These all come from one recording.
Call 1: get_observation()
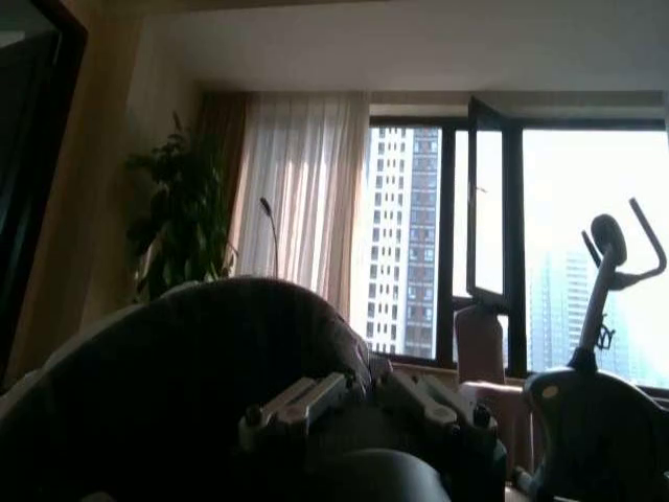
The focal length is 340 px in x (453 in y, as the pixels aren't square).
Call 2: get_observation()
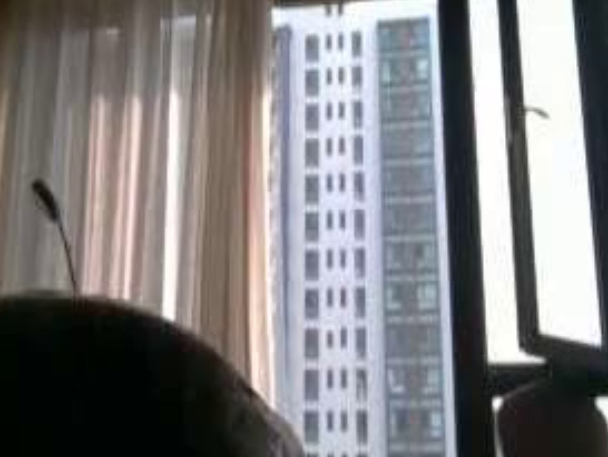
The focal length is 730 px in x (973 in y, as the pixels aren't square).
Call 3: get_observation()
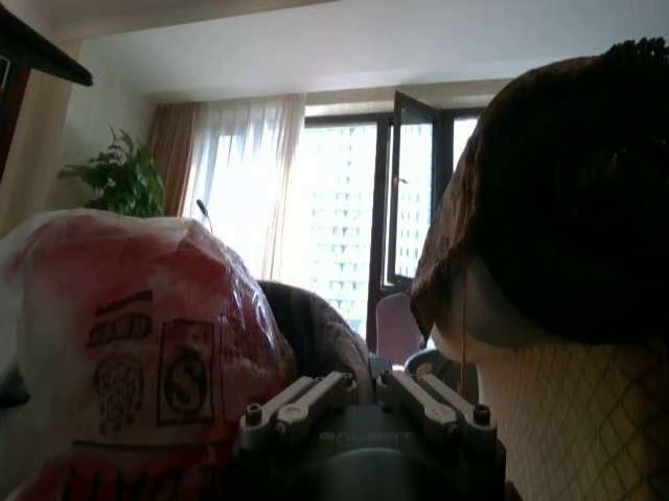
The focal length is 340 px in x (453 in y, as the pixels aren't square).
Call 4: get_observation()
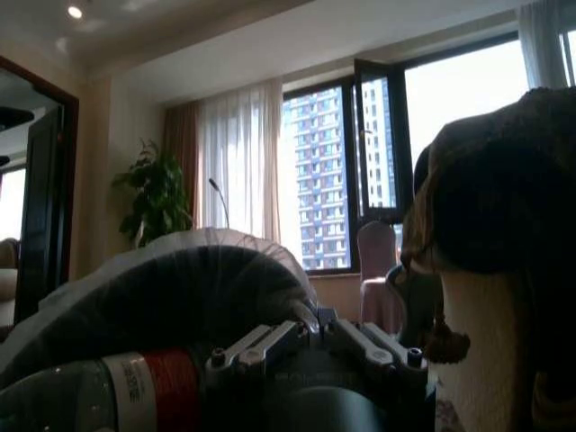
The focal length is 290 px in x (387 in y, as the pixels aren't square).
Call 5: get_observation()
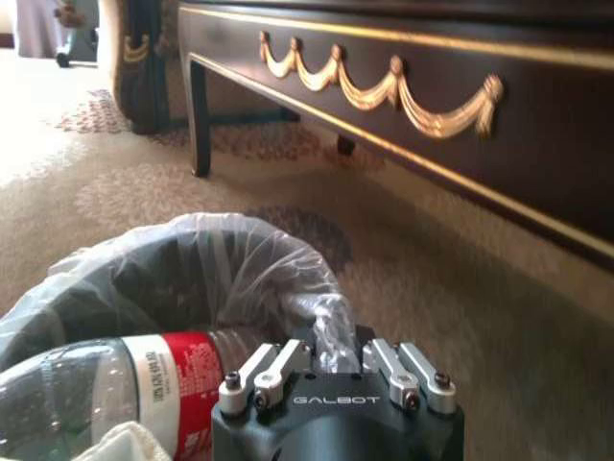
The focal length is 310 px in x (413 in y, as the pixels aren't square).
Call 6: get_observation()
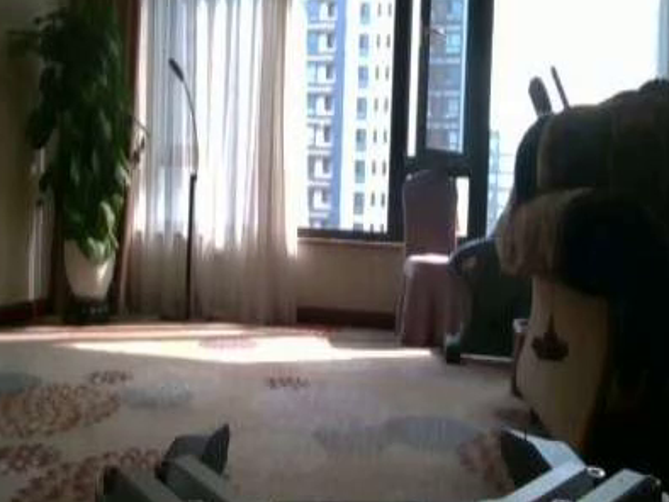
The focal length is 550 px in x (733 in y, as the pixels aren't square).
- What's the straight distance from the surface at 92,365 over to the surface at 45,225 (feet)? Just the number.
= 5.0
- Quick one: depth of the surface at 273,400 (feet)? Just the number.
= 7.3
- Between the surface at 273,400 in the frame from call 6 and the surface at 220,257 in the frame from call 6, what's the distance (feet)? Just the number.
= 6.4
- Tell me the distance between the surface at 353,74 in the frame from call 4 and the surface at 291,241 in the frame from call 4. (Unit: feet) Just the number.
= 5.4
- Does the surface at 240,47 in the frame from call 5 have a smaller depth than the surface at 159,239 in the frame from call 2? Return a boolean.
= true
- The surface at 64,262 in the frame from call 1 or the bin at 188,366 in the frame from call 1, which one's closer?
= bin at 188,366 in the frame from call 1
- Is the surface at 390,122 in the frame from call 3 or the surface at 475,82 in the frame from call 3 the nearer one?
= surface at 475,82 in the frame from call 3
